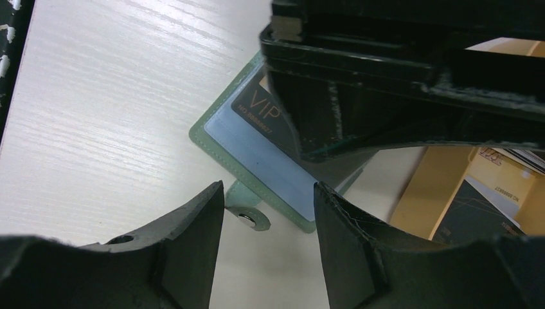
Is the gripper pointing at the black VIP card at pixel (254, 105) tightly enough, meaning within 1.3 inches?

Yep.

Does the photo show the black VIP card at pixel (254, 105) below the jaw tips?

Nope.

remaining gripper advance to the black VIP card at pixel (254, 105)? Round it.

0.05 metres.

